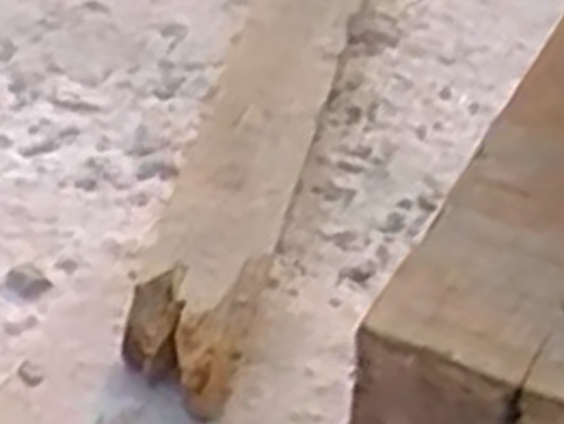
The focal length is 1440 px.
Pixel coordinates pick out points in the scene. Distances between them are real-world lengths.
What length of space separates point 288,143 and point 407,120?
4.52 inches

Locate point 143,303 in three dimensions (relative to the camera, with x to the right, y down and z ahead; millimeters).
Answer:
(-59, 39, 615)

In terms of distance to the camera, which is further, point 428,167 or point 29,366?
point 428,167

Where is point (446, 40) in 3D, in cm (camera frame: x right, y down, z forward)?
(9.6, -10.1, 86.0)

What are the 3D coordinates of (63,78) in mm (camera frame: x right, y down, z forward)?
(-120, -74, 791)

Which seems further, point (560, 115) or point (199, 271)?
point (199, 271)

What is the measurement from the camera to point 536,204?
10.35 inches

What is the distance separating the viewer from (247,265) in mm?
628

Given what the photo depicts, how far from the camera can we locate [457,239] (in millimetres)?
260

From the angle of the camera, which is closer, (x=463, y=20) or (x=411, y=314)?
(x=411, y=314)

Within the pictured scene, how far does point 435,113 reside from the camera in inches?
31.73

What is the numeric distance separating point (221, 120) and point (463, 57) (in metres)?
0.17

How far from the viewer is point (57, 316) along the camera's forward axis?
64.3cm

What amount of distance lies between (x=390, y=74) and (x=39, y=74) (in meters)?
0.20

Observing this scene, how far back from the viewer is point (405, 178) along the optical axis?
2.463 ft

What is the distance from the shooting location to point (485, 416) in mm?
241

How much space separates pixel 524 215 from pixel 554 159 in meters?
0.01

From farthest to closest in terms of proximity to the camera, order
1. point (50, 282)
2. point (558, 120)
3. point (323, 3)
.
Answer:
1. point (323, 3)
2. point (50, 282)
3. point (558, 120)

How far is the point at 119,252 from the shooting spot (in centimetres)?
68.3

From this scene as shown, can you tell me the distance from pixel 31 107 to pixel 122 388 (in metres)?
0.22

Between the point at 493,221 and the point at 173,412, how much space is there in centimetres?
36.5

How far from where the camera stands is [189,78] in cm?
80.3

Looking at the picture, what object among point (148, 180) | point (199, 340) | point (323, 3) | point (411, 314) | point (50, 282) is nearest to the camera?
point (411, 314)
